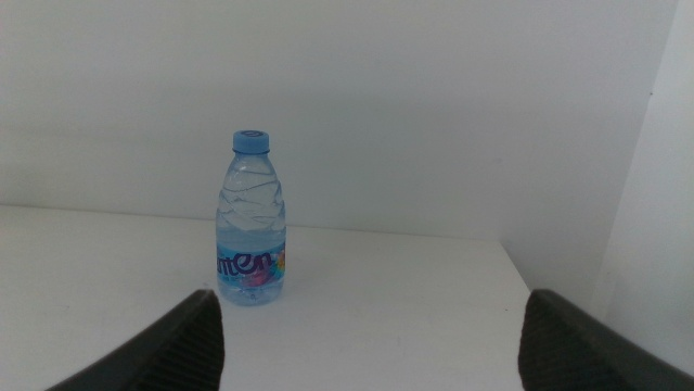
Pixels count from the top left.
if the hand moves 57 centimetres straight ahead, does it still fall short of the blue cap at (252, 140)
No.

The blue cap at (252, 140) - right of the hand or not?
No.

How much does the wrist need to advance for the fingertips to be even with the bottle at (252, 229)? (in cm)
30.7 centimetres.

left or right to line up w/ the bottle at (252, 229)?
Left.

